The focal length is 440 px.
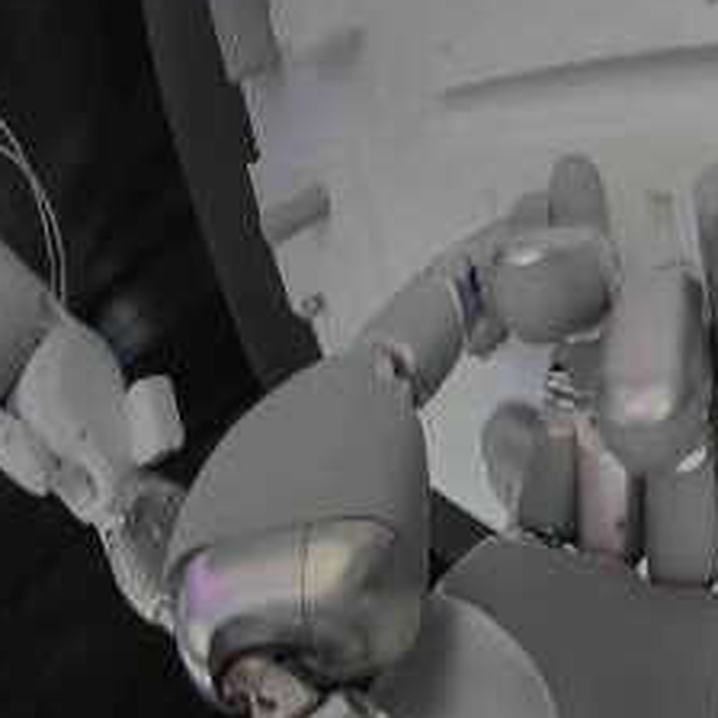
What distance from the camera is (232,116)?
348 mm

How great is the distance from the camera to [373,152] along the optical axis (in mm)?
199

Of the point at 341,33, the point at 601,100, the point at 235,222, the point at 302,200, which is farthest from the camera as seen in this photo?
the point at 235,222

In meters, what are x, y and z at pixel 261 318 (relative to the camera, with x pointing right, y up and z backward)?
(-0.123, 0.038, -0.550)

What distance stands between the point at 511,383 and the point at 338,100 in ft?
0.462

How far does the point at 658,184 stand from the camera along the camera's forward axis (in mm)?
91

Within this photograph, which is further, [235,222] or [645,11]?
[235,222]

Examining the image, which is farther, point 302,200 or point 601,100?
point 302,200

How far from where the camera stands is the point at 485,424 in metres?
0.209

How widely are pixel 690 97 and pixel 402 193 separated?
5.16 inches

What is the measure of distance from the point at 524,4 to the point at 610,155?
45 mm

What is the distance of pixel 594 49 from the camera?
90mm

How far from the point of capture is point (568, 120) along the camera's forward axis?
0.113 metres

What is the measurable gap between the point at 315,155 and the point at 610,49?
0.169 metres

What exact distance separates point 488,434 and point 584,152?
0.126 m

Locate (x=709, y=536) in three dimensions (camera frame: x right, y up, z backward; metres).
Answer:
(0.064, -0.030, -0.062)

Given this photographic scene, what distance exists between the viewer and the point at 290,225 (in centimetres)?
22.4

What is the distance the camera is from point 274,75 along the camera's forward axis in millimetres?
253

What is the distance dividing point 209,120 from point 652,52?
413 mm

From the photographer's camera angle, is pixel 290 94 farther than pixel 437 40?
Yes

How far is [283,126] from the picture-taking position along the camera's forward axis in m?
0.268

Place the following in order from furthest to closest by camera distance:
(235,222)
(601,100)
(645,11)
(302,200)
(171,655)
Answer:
(171,655), (235,222), (302,200), (601,100), (645,11)

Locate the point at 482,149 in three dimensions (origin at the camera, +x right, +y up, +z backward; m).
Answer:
(0.042, 0.060, -0.142)
